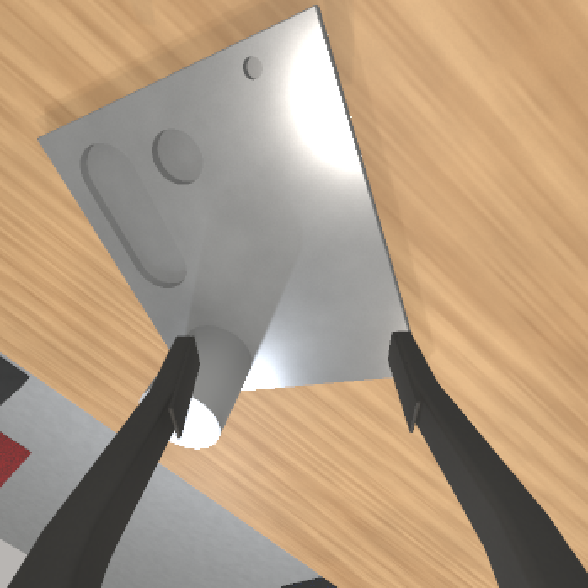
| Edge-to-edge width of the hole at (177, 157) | 2.8 centimeters |
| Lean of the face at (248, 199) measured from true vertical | 90 degrees |
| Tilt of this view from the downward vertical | 37 degrees |
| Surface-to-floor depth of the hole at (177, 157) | 0.6 centimeters |
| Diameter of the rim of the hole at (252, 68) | 0.9 centimeters |
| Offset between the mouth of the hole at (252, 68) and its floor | 0.5 centimeters |
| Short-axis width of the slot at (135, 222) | 3.5 centimeters |
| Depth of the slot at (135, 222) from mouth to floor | 0.5 centimeters |
